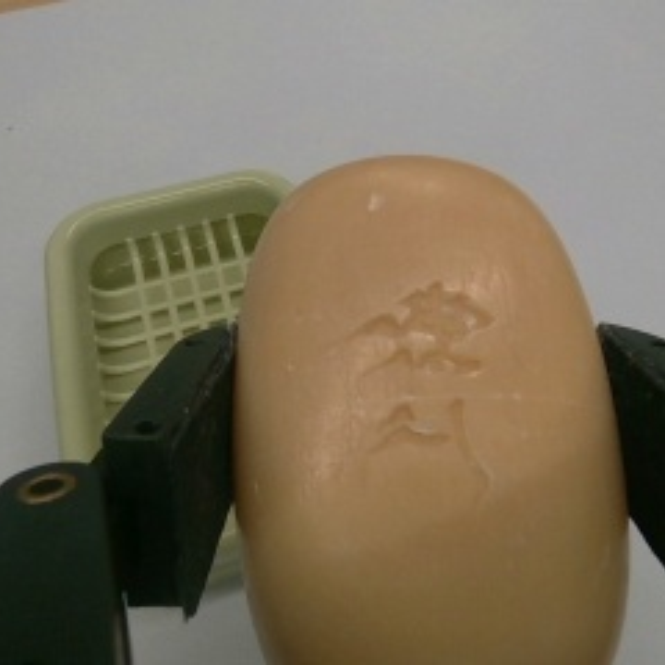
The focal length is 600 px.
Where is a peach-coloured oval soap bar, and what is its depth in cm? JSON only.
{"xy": [430, 480], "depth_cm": 7.3}
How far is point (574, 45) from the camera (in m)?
0.30
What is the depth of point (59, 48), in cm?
28.6
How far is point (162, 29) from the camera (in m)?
0.29
